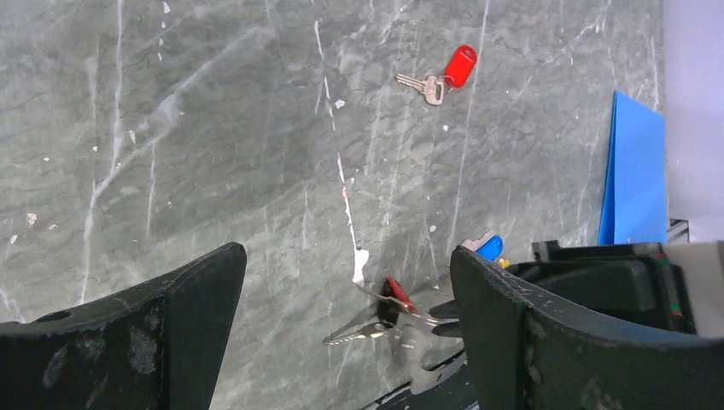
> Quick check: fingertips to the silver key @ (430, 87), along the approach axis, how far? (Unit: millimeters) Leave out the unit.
214
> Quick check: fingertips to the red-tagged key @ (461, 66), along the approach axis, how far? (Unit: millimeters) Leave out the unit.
240
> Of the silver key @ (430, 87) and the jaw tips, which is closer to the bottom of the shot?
the jaw tips
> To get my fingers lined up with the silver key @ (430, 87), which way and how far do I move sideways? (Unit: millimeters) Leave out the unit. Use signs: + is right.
67
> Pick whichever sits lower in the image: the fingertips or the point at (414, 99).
the fingertips
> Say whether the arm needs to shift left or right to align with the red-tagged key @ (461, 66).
right
